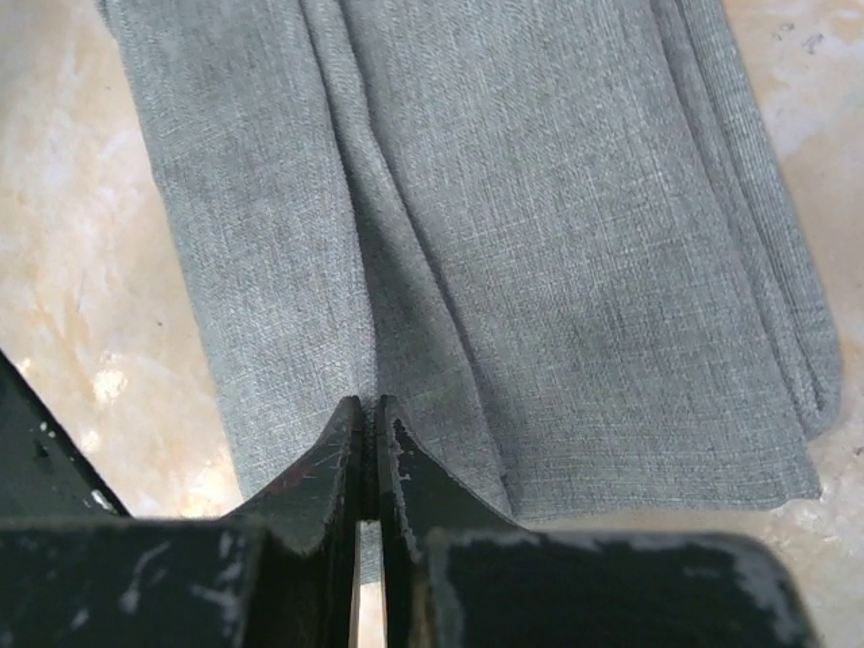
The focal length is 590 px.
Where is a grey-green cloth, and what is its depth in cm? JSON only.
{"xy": [482, 212], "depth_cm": 16.6}
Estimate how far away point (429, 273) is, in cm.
17.0
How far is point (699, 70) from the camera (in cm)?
14.3
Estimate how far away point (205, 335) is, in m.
0.188
